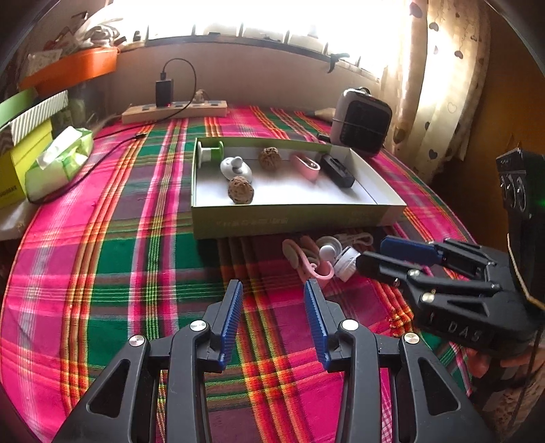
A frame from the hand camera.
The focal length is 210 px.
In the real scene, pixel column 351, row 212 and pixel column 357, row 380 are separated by seven inches, point to point.
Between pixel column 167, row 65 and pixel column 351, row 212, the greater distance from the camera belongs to pixel column 167, row 65.
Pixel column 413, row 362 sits two inches from the camera.
